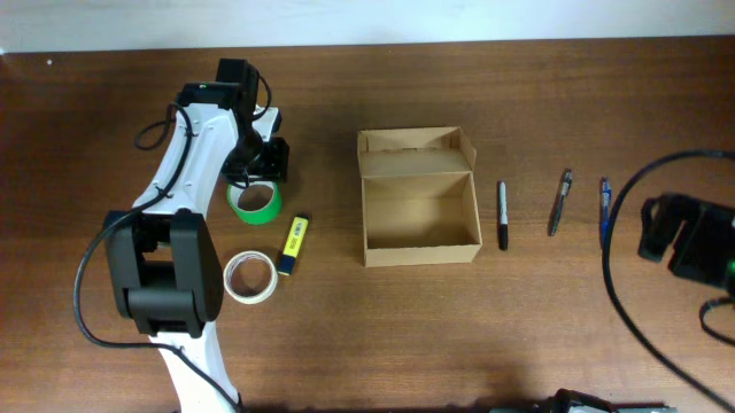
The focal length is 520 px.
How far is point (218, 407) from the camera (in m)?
0.651
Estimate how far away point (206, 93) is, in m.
0.643
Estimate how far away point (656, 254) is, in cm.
48.7
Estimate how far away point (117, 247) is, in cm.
50.2
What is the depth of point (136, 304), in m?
0.527
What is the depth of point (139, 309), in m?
0.529
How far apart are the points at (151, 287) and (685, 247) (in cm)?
50.1
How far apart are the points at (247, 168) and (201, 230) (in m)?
0.302
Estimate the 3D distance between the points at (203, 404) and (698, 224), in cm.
56.4
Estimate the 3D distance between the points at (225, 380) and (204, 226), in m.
0.262
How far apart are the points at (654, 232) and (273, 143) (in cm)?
54.7
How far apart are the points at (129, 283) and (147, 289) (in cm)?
1.8
